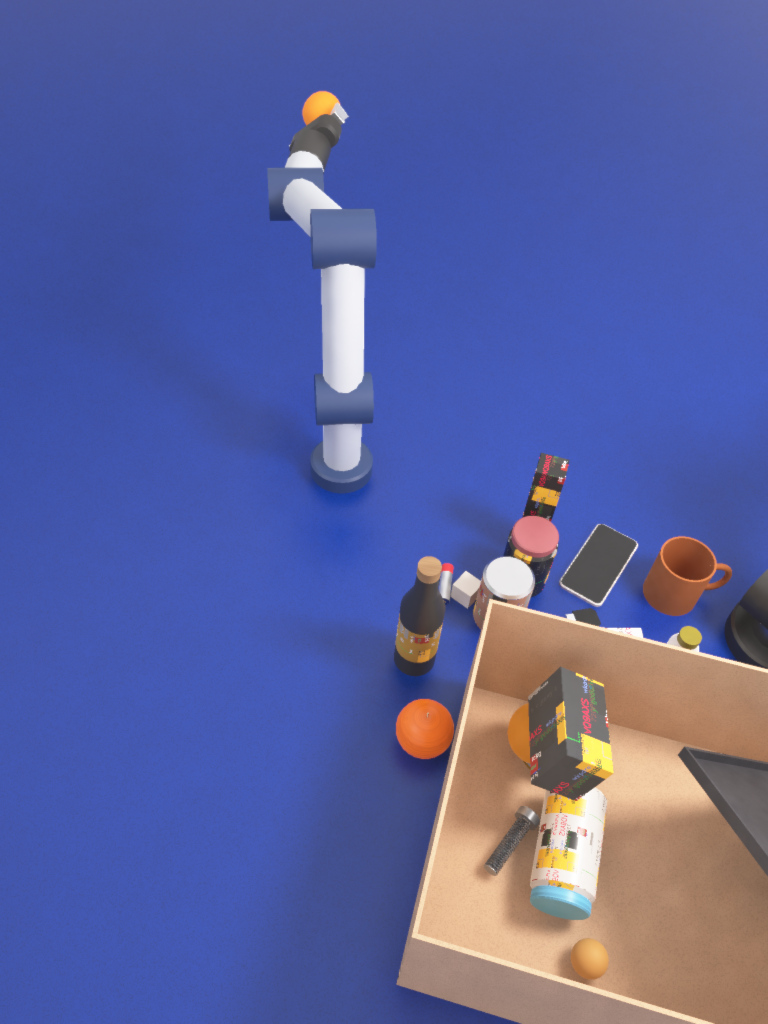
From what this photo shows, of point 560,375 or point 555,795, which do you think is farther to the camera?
point 560,375

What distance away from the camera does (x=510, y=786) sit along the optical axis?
3.833 ft

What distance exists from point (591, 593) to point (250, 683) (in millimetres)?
532

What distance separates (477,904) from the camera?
1.074 metres

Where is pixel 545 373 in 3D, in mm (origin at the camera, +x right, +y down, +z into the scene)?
(306, -262, 1679)

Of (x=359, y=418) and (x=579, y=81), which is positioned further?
(x=579, y=81)

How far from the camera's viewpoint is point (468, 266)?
6.151 feet

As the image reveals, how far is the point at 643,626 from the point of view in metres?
1.339

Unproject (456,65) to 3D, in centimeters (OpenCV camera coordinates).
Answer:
(20.0, -123.1, 244.3)

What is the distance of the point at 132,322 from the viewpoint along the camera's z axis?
1704 millimetres

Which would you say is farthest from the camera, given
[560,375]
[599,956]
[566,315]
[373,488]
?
[566,315]

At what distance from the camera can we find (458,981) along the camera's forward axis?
3.048ft

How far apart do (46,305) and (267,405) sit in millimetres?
512

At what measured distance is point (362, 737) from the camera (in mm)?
1203

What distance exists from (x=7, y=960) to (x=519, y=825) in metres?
0.620

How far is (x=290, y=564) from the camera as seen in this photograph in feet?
4.506

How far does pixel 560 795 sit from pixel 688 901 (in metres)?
0.204
